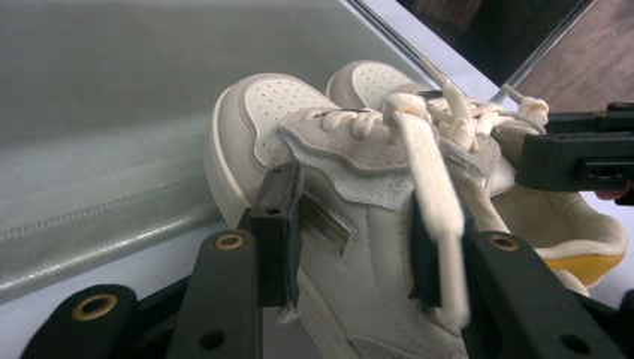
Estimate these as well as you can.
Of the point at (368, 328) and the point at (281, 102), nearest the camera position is the point at (368, 328).
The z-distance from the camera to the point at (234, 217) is twelve centimetres.
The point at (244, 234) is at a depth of seven centimetres.
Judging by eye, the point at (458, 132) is eleven centimetres from the camera.
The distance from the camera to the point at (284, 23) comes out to thirty-three centimetres.
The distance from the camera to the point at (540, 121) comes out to fourteen centimetres.
